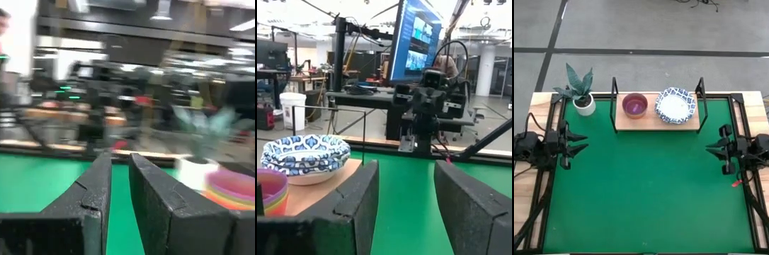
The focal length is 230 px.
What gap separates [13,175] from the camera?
0.582 metres

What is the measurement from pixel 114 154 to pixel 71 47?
12.822 ft

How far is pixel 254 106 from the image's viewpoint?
14.785 feet

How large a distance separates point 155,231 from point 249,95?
16.509ft

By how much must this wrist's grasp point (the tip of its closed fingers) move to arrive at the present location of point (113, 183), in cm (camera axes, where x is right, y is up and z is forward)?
(-3.7, -13.2, 50.8)

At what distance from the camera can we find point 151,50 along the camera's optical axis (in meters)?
4.351

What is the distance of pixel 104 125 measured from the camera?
0.729 meters

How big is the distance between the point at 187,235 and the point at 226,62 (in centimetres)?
494.9

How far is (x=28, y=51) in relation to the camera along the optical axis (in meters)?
3.633

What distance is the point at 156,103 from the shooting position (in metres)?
4.282

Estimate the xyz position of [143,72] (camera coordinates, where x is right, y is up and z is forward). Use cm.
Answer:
(28.7, 104.6, 441.0)

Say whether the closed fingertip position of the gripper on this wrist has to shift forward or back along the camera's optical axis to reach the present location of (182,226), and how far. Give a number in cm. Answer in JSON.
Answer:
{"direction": "back", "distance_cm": 5.2}

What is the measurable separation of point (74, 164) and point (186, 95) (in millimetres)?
3926

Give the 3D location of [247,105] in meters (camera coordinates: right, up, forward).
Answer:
(2.231, 0.418, 4.572)

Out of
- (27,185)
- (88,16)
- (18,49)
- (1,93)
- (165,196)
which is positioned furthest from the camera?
(88,16)

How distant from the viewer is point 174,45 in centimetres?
436.7

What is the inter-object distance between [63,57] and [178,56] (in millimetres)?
2140

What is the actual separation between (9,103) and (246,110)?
4.674m

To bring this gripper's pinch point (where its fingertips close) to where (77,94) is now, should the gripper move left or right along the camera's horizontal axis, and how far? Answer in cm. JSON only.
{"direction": "left", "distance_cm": 12.8}

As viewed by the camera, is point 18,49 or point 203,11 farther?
point 203,11

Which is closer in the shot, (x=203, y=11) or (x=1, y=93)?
(x=1, y=93)

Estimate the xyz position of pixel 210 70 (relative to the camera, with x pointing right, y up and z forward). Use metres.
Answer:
(1.540, 1.066, 4.500)

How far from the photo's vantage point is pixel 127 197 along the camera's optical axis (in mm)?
550

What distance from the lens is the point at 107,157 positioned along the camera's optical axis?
0.097 meters

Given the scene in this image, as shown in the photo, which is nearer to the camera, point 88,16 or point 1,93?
point 1,93

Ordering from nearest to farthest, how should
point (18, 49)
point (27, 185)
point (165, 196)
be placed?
point (165, 196), point (27, 185), point (18, 49)

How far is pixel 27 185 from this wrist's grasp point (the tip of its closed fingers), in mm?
504
